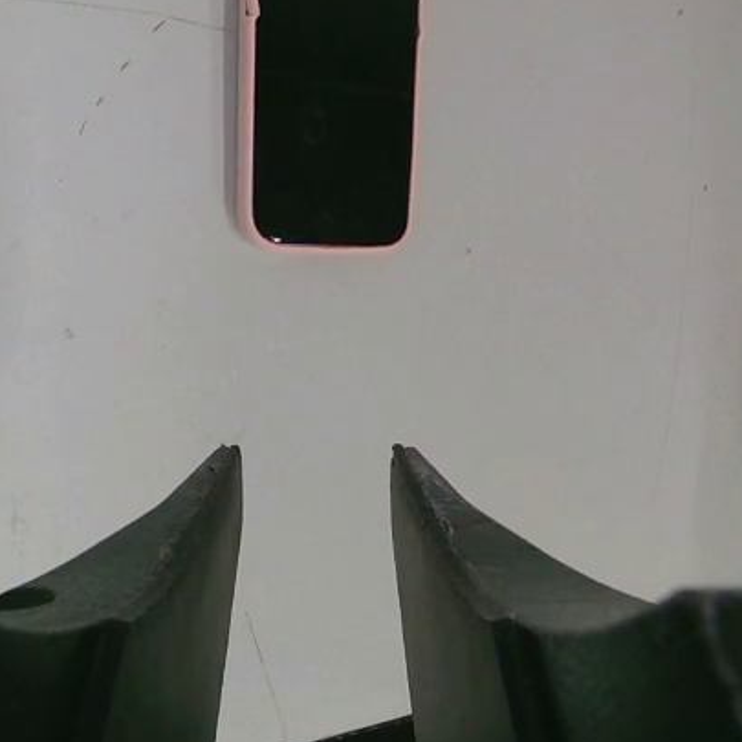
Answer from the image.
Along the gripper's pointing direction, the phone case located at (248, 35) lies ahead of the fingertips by 176mm.
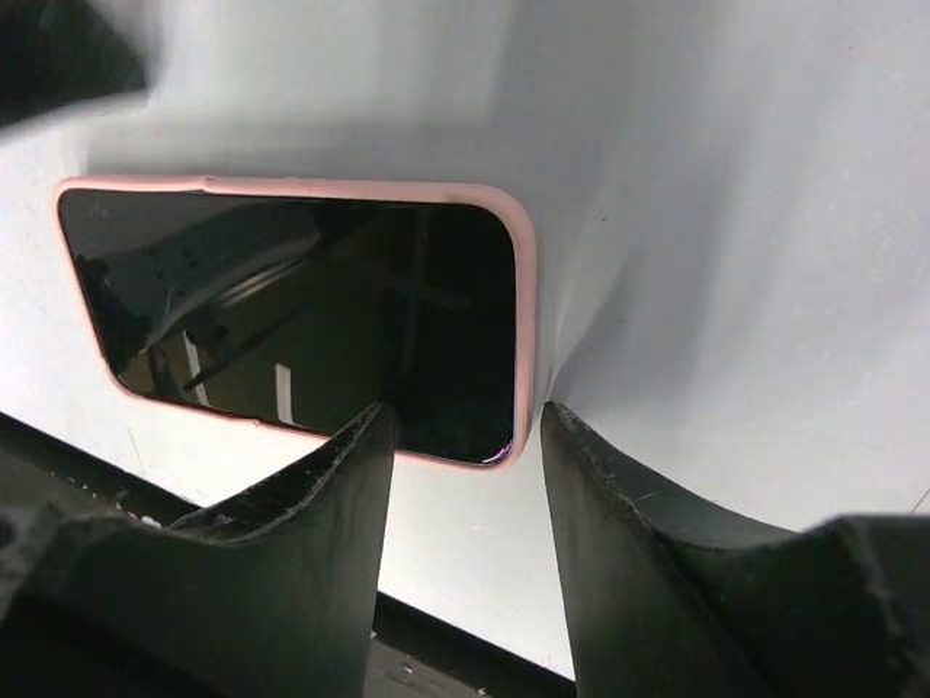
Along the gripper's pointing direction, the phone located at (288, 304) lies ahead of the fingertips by 30mm.
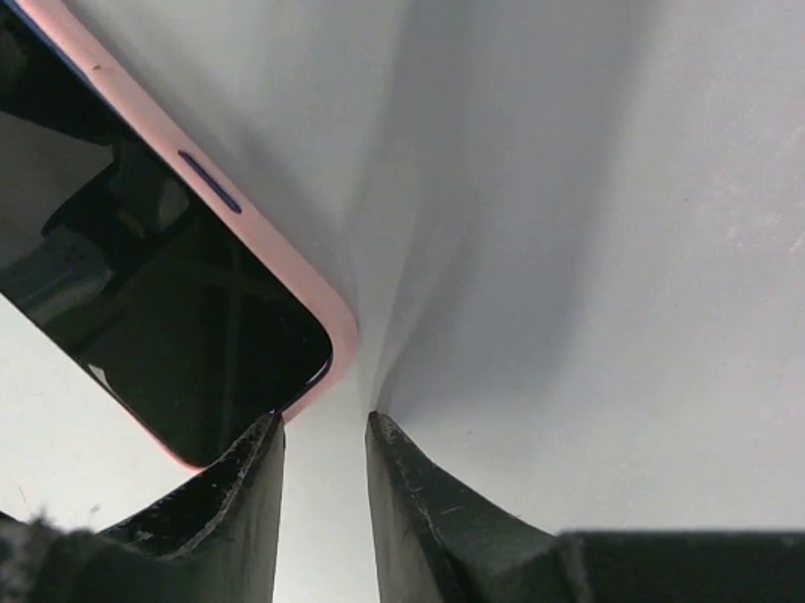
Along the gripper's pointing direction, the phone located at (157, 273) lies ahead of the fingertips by 29mm.
